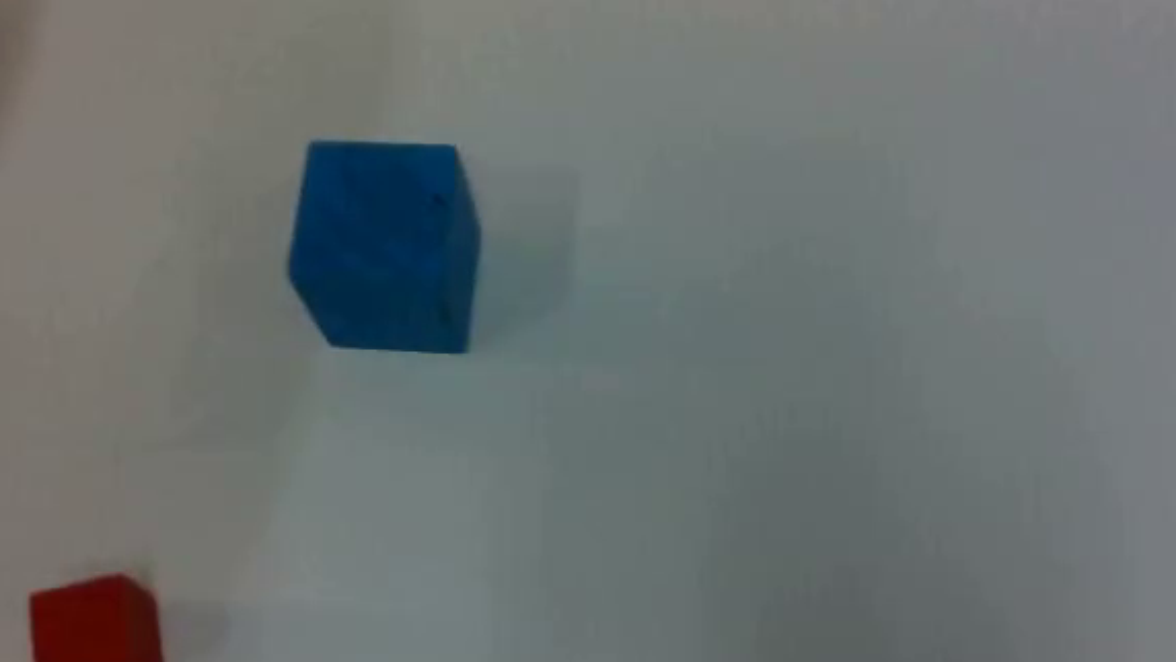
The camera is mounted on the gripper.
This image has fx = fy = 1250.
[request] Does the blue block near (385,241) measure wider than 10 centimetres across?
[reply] no
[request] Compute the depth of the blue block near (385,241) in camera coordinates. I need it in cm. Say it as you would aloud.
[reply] thirty-nine centimetres
